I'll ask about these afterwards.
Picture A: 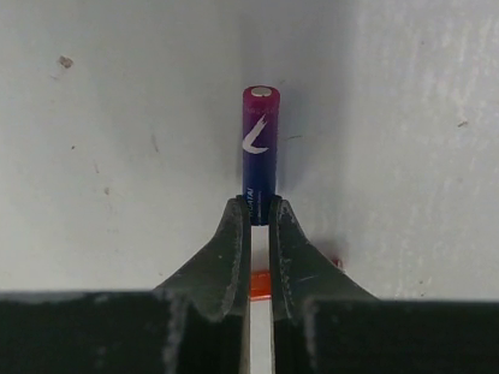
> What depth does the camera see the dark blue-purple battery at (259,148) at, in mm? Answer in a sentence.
I'd estimate 135mm.
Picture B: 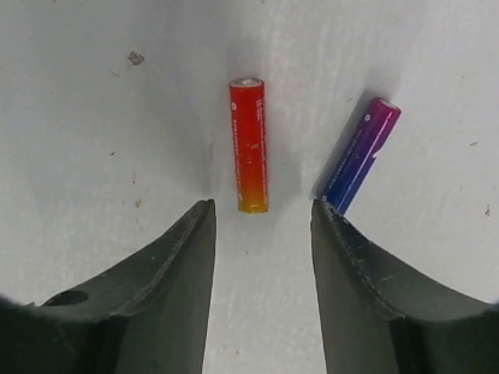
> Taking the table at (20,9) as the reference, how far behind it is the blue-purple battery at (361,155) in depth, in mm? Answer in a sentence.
It's 33mm farther away.
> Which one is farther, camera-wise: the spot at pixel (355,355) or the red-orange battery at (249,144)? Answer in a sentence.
The red-orange battery at (249,144) is the farther one.
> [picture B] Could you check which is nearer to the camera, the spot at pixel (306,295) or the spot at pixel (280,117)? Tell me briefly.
Looks like the spot at pixel (280,117).
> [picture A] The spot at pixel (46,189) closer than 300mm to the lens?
Yes
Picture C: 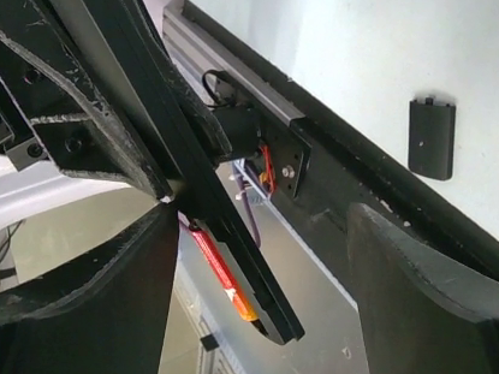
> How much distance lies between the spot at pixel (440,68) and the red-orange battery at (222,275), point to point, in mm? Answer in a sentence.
It comes to 247mm.
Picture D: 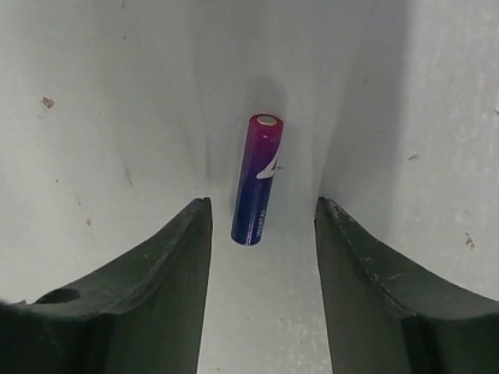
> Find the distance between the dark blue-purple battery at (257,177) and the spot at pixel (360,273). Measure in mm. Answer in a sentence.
It comes to 60mm.
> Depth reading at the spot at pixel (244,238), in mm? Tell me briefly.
About 155mm from the camera.
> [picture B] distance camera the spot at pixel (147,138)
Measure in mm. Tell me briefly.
143mm from the camera.
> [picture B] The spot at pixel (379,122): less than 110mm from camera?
No
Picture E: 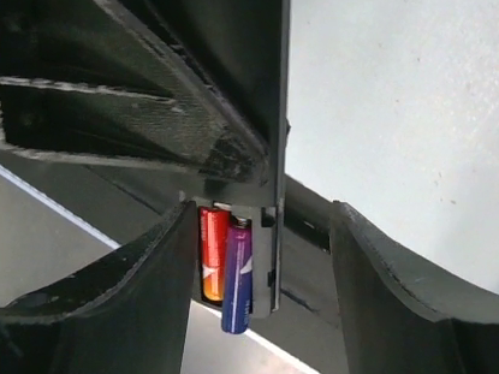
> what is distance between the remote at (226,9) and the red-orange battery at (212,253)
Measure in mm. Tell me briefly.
Best guess: 86mm.
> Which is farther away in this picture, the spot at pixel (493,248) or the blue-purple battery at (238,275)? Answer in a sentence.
The farther one is the spot at pixel (493,248).
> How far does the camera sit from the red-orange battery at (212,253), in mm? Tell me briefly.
Maybe 172mm.
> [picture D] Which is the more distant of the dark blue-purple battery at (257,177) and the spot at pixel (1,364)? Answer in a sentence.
It would be the dark blue-purple battery at (257,177).
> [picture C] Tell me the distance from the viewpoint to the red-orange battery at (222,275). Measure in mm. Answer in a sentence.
It's roughly 160mm from the lens.
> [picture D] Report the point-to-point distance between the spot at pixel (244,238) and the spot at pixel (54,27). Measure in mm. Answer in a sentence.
The distance is about 90mm.
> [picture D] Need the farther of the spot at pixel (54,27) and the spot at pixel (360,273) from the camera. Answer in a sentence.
The spot at pixel (54,27) sits farther back.
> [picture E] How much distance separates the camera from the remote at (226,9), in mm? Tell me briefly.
125mm, roughly.
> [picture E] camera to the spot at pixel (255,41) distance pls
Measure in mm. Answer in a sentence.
It's roughly 127mm from the lens.
